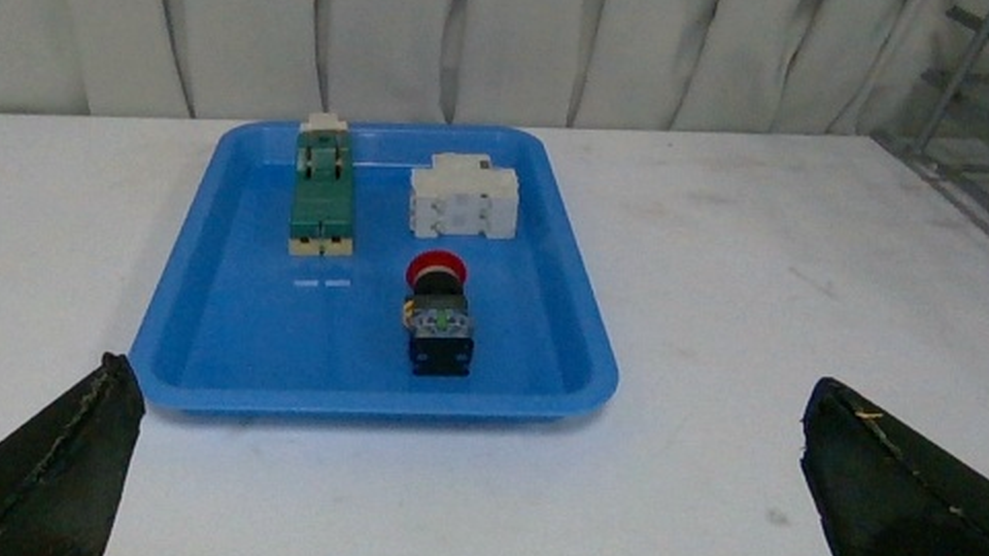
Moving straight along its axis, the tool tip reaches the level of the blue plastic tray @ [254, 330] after 0.33 meters.
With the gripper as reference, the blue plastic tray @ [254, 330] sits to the left.
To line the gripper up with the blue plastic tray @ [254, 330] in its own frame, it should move 0.09 meters to the left and 0.26 meters down.
